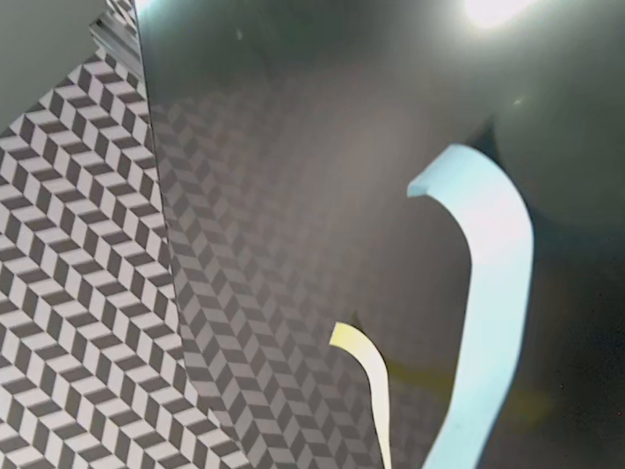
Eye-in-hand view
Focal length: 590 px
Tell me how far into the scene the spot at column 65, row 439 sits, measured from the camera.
740 mm

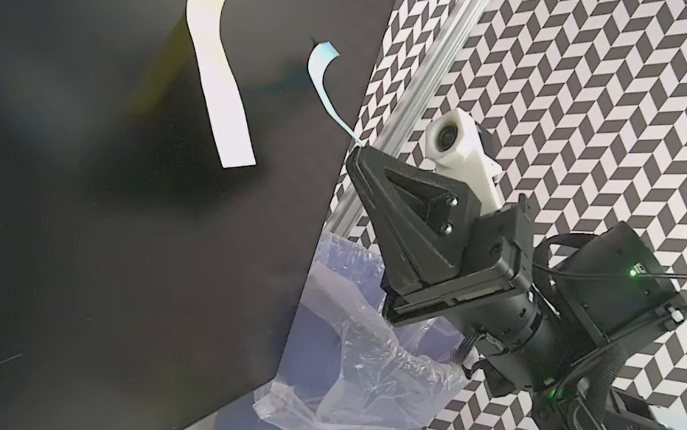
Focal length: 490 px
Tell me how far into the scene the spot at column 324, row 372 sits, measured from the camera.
438 mm

